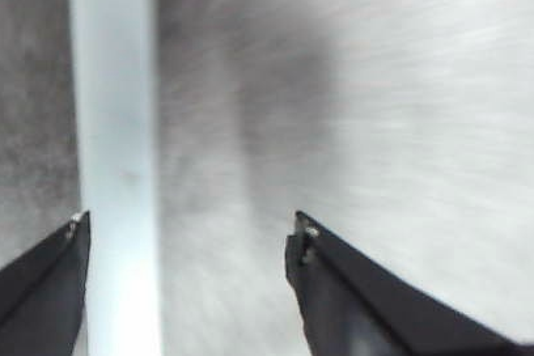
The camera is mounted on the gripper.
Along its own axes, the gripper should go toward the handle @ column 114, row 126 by 2 cm left and 2 cm up.
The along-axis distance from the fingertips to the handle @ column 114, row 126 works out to 3 cm.
